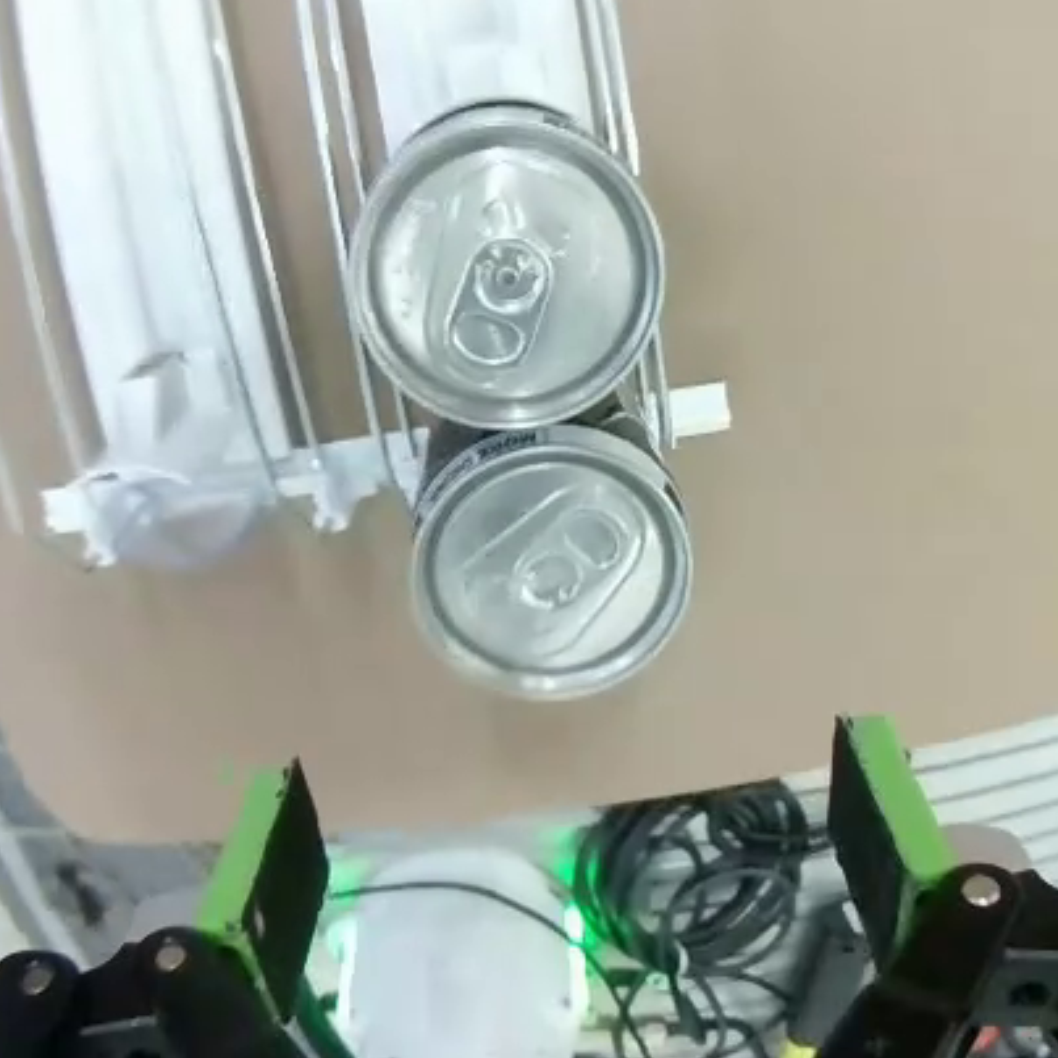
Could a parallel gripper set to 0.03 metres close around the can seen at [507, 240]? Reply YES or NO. NO.
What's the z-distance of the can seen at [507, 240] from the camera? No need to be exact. 0.16 metres.
